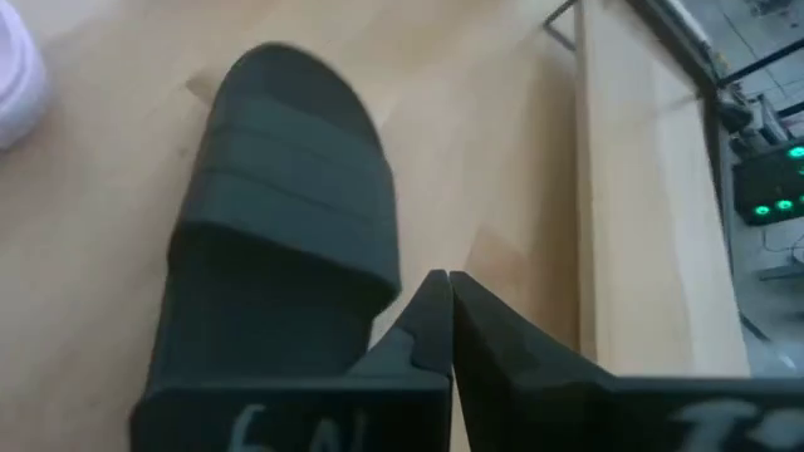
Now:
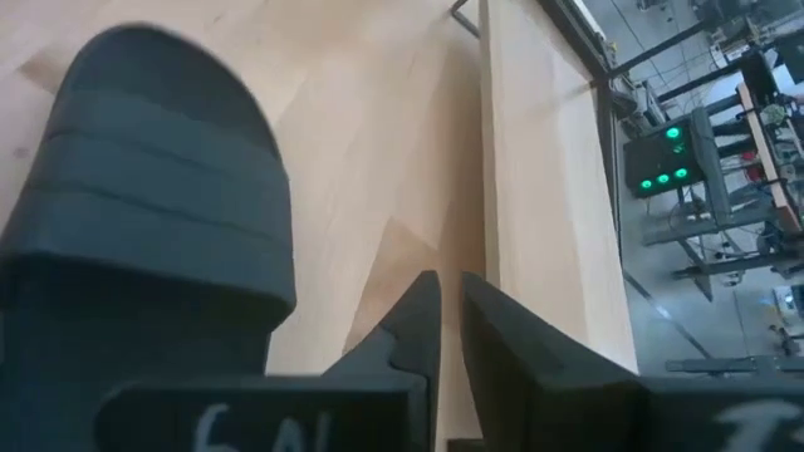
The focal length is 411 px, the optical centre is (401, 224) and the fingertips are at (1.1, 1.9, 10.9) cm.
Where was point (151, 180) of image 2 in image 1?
[285, 168]
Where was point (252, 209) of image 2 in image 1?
[362, 197]
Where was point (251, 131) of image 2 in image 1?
[364, 129]
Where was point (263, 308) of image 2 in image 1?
[368, 289]
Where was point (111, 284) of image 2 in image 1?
[254, 254]
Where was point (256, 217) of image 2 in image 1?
[362, 203]
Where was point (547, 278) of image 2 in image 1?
[646, 301]
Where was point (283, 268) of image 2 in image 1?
[387, 254]
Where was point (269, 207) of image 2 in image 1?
[377, 197]
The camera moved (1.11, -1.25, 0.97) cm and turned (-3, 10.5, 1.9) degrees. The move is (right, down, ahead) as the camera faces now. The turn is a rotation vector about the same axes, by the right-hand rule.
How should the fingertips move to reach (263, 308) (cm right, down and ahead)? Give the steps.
Match in image 1: (368, 289)
Lens distortion: small
Without the rotation = (368, 289) rotated by (3, -10.5, -1.9) degrees = (293, 271)
Parallax in y = 271 − 308 = -37 px
Pixels from centre = 271 − 224 = 47 px
Depth = (focal length × move down − pixels from centre × move ahead) / parallax = (411 × (-1.25) − 47 × 0.97) / (-37) = (-513.75 − 45.59) / (-37) = -559.34 / (-37) = 15.1 cm
Right of the camera = (x − centre x) × depth / focal length = (263 − 401) × 15.1 / 411 = -5.1 cm
Down from the camera = (y − centre y) × depth / focal length = (308 − 224) × 15.1 / 411 = 3.1 cm
From the fingertips = (right, down, depth) − fingertips = (-5.1, 3.1, 15.1) − (1.1, 1.9, 10.9) = (-6.2, 1.2, 4.2) cm
Would closing now pinch that exact spot? no
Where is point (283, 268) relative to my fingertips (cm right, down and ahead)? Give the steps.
Match in image 1: (387, 254)
Lens distortion: small
Without the rotation = (387, 254) rotated by (3, -10.5, -1.9) degrees = (311, 235)
Parallax in y = 235 − 268 = -33 px
Pixels from centre = 235 − 224 = 11 px
Depth = (focal length × move down − pixels from centre × move ahead) / parallax = (411 × (-1.25) − 11 × 0.97) / (-33) = (-513.75 − 10.67) / (-33) = -524.42 / (-33) = 15.9 cm
Right of the camera = (x − centre x) × depth / focal length = (283 − 401) × 15.9 / 411 = -4.6 cm
Down from the camera = (y − centre y) × depth / focal length = (268 − 224) × 15.9 / 411 = 1.7 cm
From the fingertips = (right, down, depth) − fingertips = (-4.6, 1.7, 15.9) − (1.1, 1.9, 10.9) = (-5.7, -0.2, 5.0) cm
Would closing now pinch that exact spot? no
